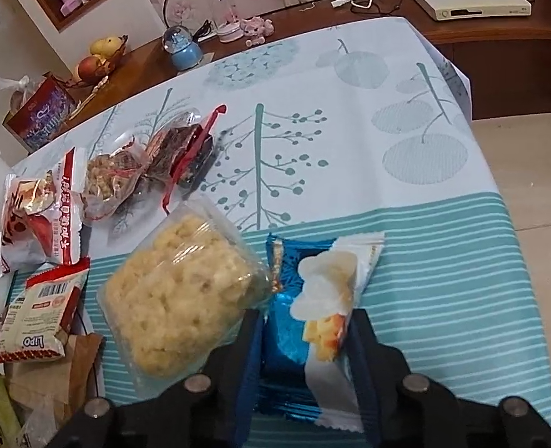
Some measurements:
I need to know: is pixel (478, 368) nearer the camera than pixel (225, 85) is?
Yes
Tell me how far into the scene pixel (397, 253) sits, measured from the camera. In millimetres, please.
About 141 mm from the camera.
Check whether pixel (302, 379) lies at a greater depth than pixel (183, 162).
No
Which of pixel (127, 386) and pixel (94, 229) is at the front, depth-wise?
It's pixel (127, 386).
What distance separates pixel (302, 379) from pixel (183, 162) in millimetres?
roughly 138 mm
